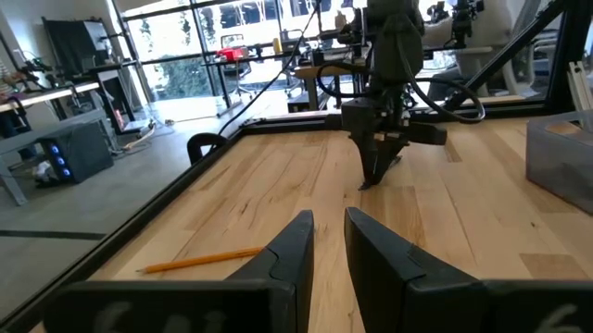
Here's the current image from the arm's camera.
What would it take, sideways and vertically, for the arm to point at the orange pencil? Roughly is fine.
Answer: Left by 18 centimeters, then down by 18 centimeters.
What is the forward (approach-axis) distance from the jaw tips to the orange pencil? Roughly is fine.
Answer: 20 centimeters.
